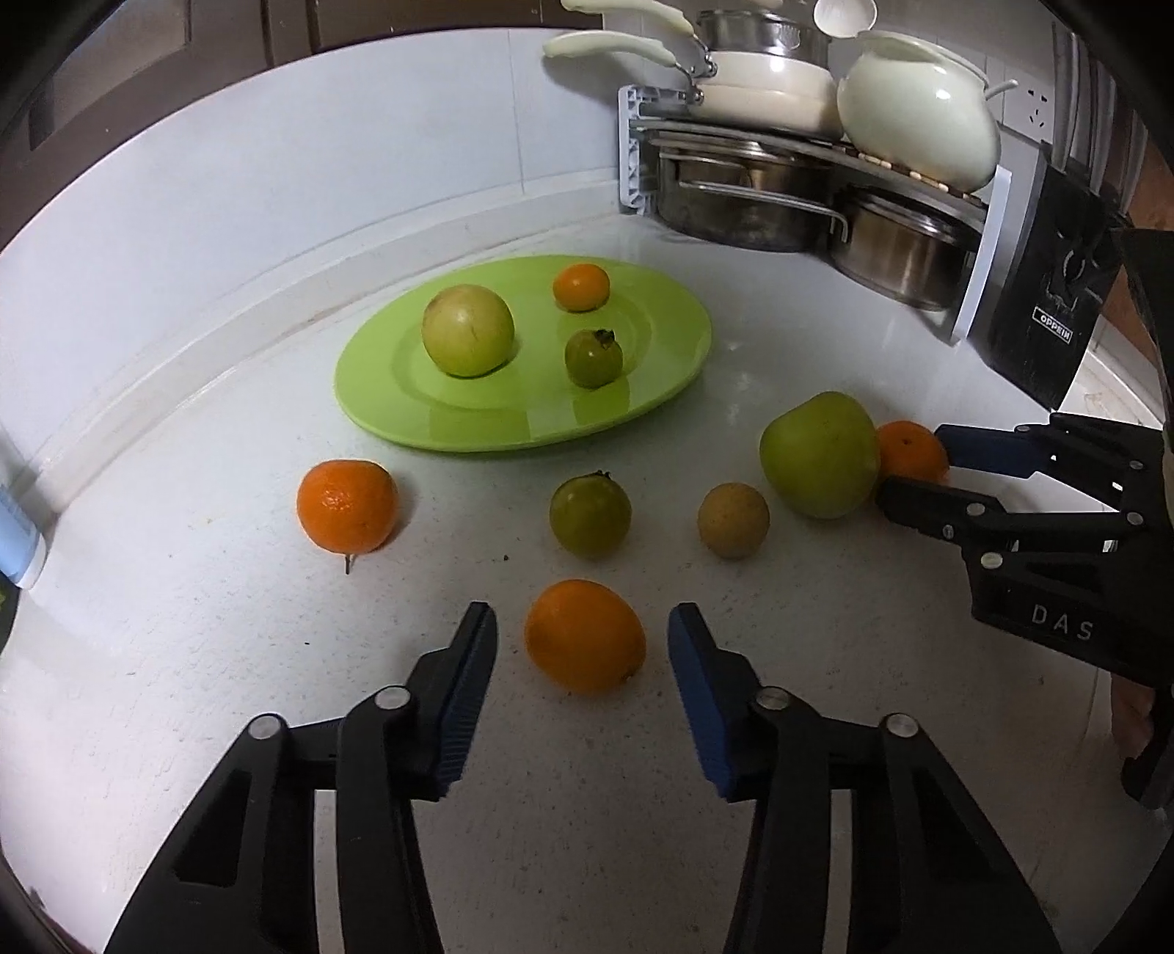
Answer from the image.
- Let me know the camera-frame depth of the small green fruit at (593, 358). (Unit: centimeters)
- 20 cm
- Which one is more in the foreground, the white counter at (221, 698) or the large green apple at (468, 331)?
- The white counter
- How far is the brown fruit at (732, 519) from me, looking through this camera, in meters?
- 0.15 m
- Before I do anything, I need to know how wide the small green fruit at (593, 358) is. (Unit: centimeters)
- 3 cm
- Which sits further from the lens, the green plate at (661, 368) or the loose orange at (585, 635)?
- The green plate
